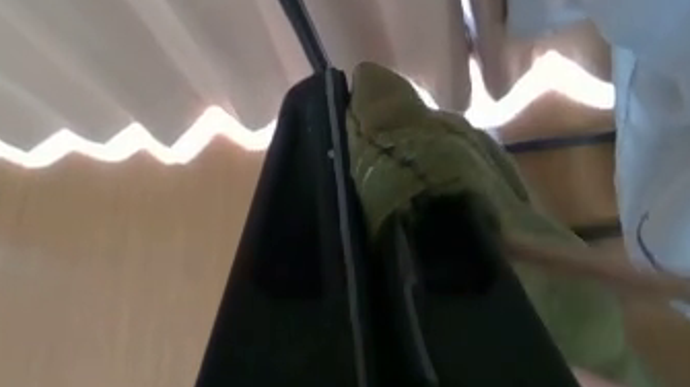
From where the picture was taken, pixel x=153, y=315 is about 50 inches away.
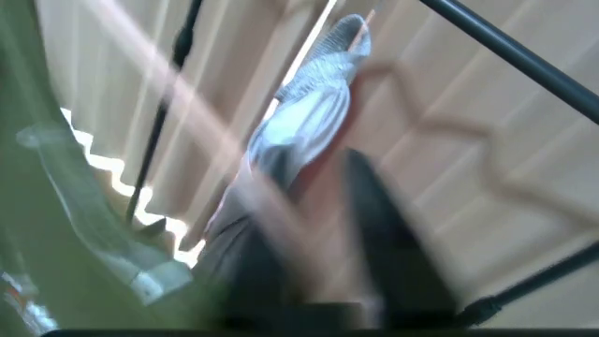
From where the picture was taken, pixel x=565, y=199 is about 22 inches away.
